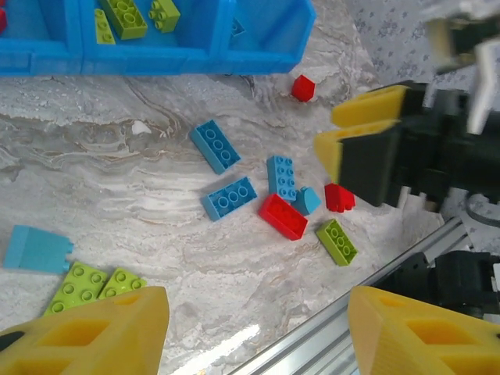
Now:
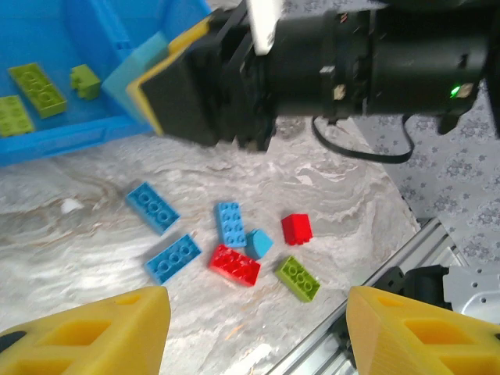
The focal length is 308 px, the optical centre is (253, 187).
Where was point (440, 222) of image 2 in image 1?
[461, 221]
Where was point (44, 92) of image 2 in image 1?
[129, 13]
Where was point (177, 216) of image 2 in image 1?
[237, 158]
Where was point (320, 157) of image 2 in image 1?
hidden
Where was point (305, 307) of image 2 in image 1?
[339, 271]
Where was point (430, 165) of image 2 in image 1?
hidden
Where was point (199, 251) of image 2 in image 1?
[253, 196]
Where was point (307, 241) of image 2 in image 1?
[349, 209]
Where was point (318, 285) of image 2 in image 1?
[355, 252]
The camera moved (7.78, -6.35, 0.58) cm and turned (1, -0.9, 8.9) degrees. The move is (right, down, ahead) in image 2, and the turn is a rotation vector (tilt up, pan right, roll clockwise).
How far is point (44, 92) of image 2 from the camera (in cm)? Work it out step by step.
In image 1: (129, 13)
Lens distortion: small
Corrected for the turn = (129, 13) rotated by (-1, 0.9, -8.9) degrees = (111, 42)
Parallax in x = 111 - 44 = 67 px
Pixels from centre = 111 - 253 = -142 px
Depth = (focal length · move right - pixels from centre · move ahead) / parallax = (308 · 7.78 - (-142) · 0.58) / 67 = (2396.24 - (-82.36)) / 67 = 2478.6 / 67 = 37.0 cm
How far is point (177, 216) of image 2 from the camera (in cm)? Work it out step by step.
In image 1: (237, 158)
Lens distortion: small
Corrected for the turn = (237, 158) rotated by (-1, 0.9, -8.9) degrees = (238, 166)
Parallax in x = 238 - 177 = 61 px
Pixels from centre = 238 - 253 = -15 px
Depth = (focal length · move right - pixels from centre · move ahead) / parallax = (308 · 7.78 - (-15) · 0.58) / 61 = (2396.24 - (-8.7)) / 61 = 2404.94 / 61 = 39.4 cm
